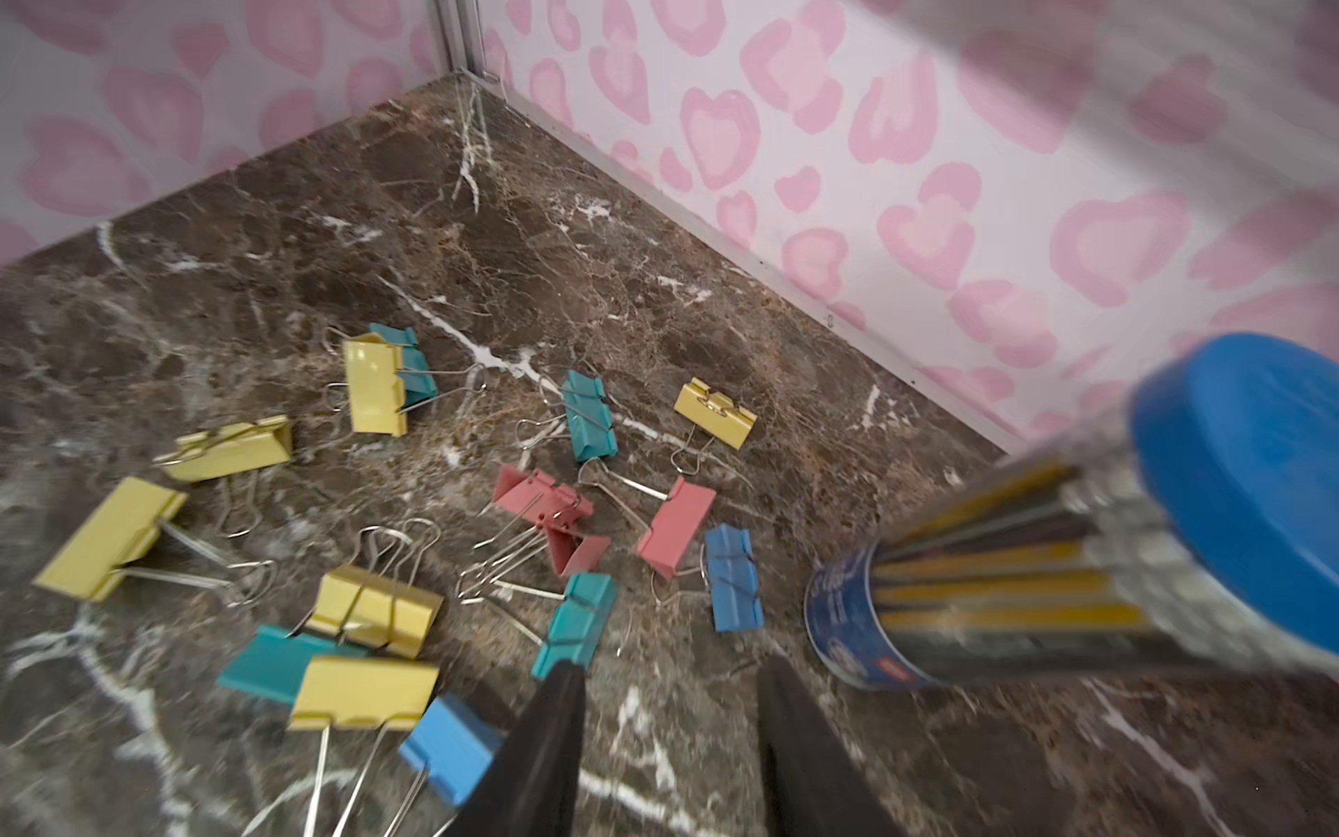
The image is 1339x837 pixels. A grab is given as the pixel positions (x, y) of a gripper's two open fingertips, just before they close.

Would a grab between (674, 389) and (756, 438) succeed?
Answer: Yes

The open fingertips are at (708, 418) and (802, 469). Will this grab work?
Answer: No

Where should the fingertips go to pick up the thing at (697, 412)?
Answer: [[659, 379], [770, 455]]

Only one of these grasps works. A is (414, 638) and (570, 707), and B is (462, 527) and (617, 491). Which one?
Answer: B

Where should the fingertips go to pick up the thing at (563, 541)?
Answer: [[524, 570], [619, 540]]

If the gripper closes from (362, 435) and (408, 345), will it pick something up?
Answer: Yes

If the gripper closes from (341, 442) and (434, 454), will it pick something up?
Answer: No

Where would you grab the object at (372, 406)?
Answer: [[340, 384], [428, 400]]

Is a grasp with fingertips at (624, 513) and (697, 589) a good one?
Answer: Yes

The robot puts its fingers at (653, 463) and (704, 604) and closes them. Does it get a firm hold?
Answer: No

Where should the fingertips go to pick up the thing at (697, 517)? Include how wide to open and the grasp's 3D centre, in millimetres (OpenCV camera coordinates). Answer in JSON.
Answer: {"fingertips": [[646, 599], [704, 469]], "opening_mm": 82, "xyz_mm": [8, 60, 275]}

